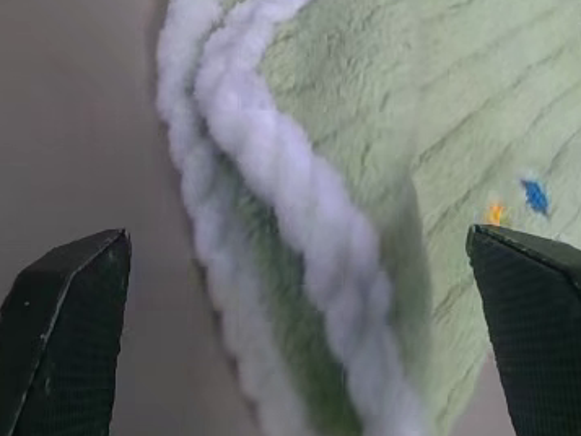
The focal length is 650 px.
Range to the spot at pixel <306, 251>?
10.5cm
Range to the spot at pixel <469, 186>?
14.0cm
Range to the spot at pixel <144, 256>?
10.5cm
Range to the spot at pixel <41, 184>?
9.6cm
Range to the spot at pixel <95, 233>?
9.9cm
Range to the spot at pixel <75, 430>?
7.4cm
